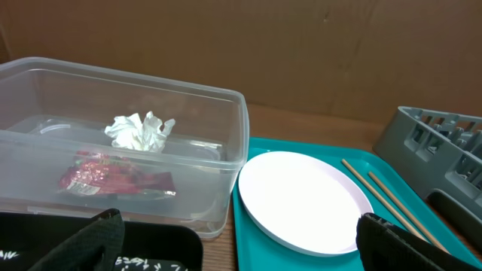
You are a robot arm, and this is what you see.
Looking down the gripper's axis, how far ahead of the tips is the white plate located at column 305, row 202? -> I'd say 194 mm.
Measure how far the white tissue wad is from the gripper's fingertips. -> approx 274 mm
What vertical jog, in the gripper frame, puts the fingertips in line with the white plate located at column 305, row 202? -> It's 160 mm down in the gripper's frame.
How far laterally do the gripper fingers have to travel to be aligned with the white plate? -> It's 88 mm to the right.
